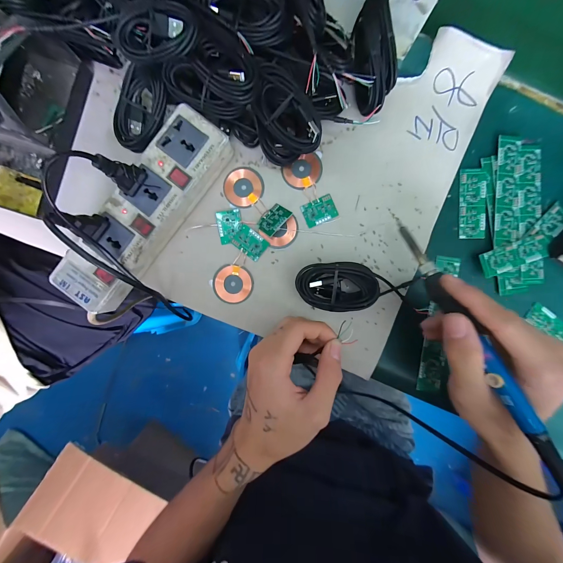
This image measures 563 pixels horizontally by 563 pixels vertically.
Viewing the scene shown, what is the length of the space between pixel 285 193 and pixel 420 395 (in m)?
0.26

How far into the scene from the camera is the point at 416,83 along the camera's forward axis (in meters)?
0.25

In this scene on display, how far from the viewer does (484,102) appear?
0.814 feet

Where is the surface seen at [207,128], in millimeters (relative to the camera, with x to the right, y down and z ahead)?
(-68, -142, 227)

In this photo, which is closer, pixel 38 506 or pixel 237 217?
pixel 237 217

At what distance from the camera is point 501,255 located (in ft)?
0.83

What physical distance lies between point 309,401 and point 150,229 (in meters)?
0.21

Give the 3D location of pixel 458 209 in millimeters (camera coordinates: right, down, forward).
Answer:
(189, -77, 258)

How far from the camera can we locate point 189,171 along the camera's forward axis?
228 millimetres

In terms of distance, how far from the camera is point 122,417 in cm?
104.7

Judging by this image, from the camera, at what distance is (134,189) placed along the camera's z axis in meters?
0.23

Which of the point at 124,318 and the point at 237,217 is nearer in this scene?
the point at 237,217

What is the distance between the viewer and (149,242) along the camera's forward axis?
231 millimetres

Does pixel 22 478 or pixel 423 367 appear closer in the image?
pixel 423 367

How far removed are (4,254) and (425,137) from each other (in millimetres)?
584

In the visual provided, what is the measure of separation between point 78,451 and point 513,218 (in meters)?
0.90

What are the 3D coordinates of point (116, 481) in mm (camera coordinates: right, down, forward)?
(-377, 458, 567)

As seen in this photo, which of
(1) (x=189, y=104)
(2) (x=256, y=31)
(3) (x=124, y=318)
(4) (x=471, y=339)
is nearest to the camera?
(4) (x=471, y=339)

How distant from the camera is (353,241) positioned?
258mm

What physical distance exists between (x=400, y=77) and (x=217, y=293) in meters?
0.29

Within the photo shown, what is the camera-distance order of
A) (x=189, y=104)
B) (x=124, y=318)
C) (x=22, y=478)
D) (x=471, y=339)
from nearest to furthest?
(x=471, y=339) → (x=189, y=104) → (x=124, y=318) → (x=22, y=478)

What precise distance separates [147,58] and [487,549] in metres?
0.59

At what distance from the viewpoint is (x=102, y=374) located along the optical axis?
3.341 ft
